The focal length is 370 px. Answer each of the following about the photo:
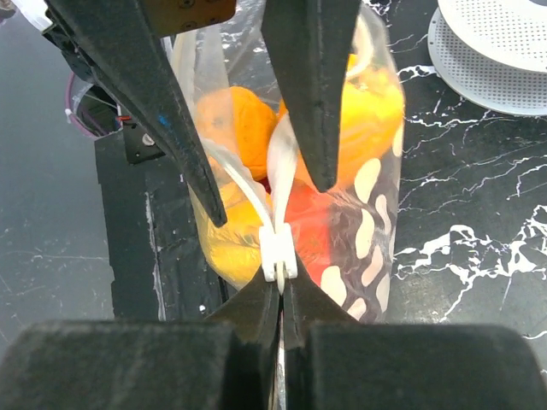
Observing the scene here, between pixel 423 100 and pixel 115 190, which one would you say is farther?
pixel 115 190

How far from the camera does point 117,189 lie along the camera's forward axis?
17.48 inches

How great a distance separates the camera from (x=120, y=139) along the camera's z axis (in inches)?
18.45

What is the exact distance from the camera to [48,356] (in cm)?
3.3

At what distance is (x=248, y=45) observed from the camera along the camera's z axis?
472 millimetres

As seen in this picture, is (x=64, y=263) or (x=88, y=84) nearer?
(x=64, y=263)

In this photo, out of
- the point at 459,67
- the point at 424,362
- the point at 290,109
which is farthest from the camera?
the point at 459,67

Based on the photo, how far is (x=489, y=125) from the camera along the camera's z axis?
36.3 cm

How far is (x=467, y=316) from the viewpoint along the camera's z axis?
0.31 meters

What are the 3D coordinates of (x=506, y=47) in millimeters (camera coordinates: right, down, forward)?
(204, -138, 315)

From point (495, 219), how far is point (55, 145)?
52.2 centimetres

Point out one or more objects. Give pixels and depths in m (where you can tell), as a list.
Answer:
- zip-top bag (360, 231)
- zipper (279, 252): 0.111 m
- grey spool (514, 85): 0.368 m

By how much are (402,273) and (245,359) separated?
0.32 meters

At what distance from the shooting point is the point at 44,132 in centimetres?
50.5

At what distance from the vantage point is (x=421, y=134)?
37.7 centimetres

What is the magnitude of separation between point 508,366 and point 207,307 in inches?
14.27

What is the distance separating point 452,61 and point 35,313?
0.53 m

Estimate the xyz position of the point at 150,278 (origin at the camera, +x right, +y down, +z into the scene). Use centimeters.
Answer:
(-12.9, 7.7, 39.4)
